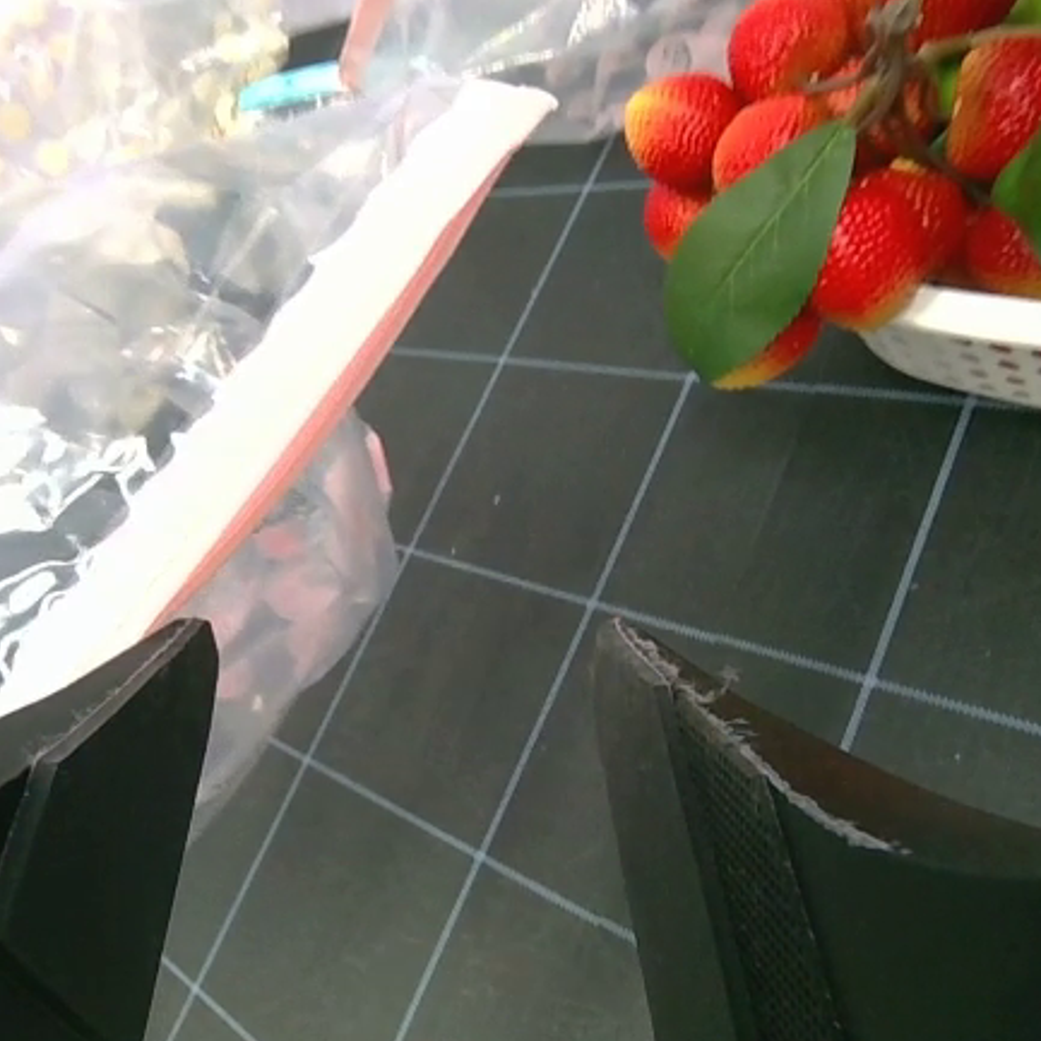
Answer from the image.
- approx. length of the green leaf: 7.1 cm.
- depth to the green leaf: 25.4 cm.
